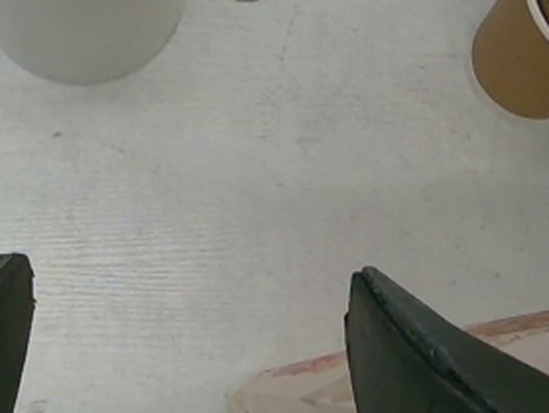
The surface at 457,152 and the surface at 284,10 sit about 119 mm from each other.
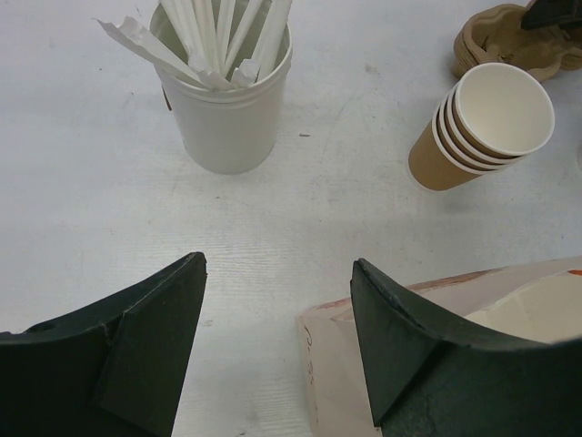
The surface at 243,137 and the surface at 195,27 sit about 93 mm from each other.
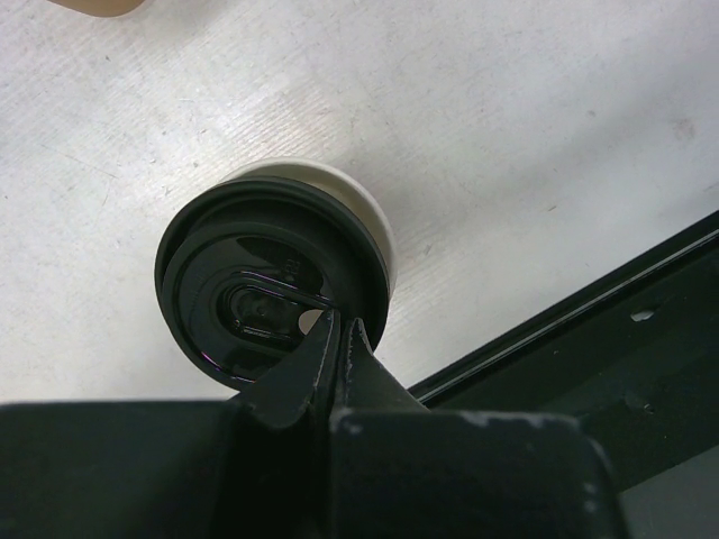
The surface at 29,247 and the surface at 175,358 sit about 113 mm from each other.
